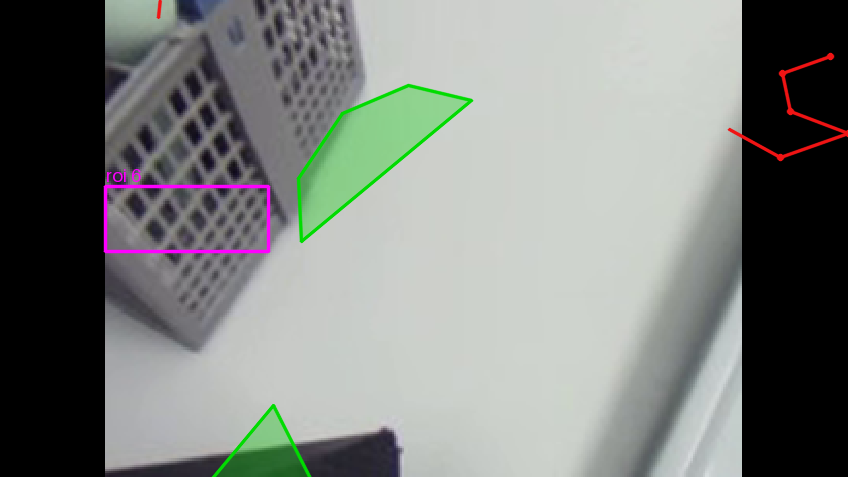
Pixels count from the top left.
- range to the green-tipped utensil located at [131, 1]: 16.9 centimetres
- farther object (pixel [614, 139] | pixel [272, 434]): Pixel [614, 139]
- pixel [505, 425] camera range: 24.5 centimetres
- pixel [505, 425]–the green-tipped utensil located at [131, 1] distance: 18.1 centimetres
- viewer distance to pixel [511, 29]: 33.7 centimetres
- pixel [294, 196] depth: 28.1 centimetres
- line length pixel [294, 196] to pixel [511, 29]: 13.7 centimetres
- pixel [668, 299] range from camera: 26.0 centimetres
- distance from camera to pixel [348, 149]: 31.0 centimetres
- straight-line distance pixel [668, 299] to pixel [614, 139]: 7.8 centimetres
